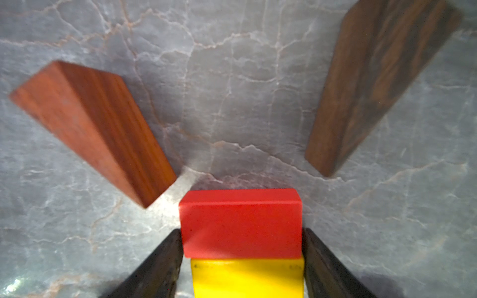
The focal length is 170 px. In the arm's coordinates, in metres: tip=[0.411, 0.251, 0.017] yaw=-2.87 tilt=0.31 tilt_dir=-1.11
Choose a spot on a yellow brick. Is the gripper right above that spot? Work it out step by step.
Yellow brick: at (248, 278)
Spot straight below the gripper: (239, 241)
Error right in the picture ≈ 0.006 m
Error up in the picture ≈ -0.010 m
Picture right, in the arm's axes = (cos(yaw), sin(yaw)) = (cos(-2.87), sin(-2.87)) = (-0.963, -0.268)
Picture up, in the arm's axes = (-sin(yaw), cos(yaw)) = (0.268, -0.963)
Move = error right × picture right + error up × picture up = 0.006 × (-0.963, -0.268) + (-0.010) × (0.268, -0.963) = (-0.008, 0.008) m
Goal = tip + move = (0.411, 0.251) + (-0.008, 0.008) = (0.403, 0.259) m
Distance to move = √((-0.008)² + 0.008²) = 0.011 m
Lined up (within 0.02 m)? 0.011 < 0.02, so yes
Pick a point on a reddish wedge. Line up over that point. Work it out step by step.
Reddish wedge: at (95, 129)
Spot straight below the gripper: (239, 241)
Error right in the picture ≈ -0.054 m
Error up in the picture ≈ 0.061 m
Picture right, in the arm's axes = (cos(yaw), sin(yaw)) = (cos(-2.87), sin(-2.87)) = (-0.963, -0.268)
Picture up, in the arm's axes = (-sin(yaw), cos(yaw)) = (0.268, -0.963)
Move = error right × picture right + error up × picture up = -0.054 × (-0.963, -0.268) + 0.061 × (0.268, -0.963) = (0.068, -0.044) m
Goal = tip + move = (0.411, 0.251) + (0.068, -0.044) = (0.479, 0.207) m
Distance to move = √(0.068² + (-0.044)²) = 0.081 m
Lined up to begin with (within 0.02 m)? 0.081 ≥ 0.02, so no
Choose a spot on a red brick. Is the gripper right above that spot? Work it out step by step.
Red brick: at (240, 221)
Spot straight below the gripper: (239, 241)
Error right in the picture ≈ 0.001 m
Error up in the picture ≈ 0.018 m
Picture right, in the arm's axes = (cos(yaw), sin(yaw)) = (cos(-2.87), sin(-2.87)) = (-0.963, -0.268)
Picture up, in the arm's axes = (-sin(yaw), cos(yaw)) = (0.268, -0.963)
Move = error right × picture right + error up × picture up = 0.001 × (-0.963, -0.268) + 0.018 × (0.268, -0.963) = (0.004, -0.018) m
Goal = tip + move = (0.411, 0.251) + (0.004, -0.018) = (0.415, 0.233) m
Distance to move = √(0.004² + (-0.018)²) = 0.018 m
Lined up (within 0.02 m)? 0.018 < 0.02, so yes
